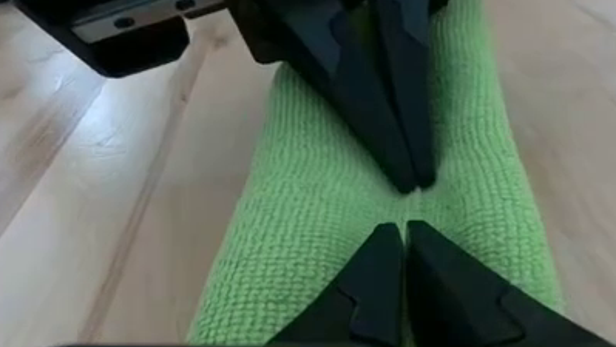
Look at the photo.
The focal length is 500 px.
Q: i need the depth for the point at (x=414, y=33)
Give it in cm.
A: That's 13.7 cm.
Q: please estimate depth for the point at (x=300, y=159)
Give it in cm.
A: Estimated at 13.1 cm.
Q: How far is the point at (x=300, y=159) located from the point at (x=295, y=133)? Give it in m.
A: Just about 0.011 m.
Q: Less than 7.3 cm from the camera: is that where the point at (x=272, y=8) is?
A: No.
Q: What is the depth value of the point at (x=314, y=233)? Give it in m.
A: I'd say 0.114 m.
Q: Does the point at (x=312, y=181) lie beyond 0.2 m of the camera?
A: No.
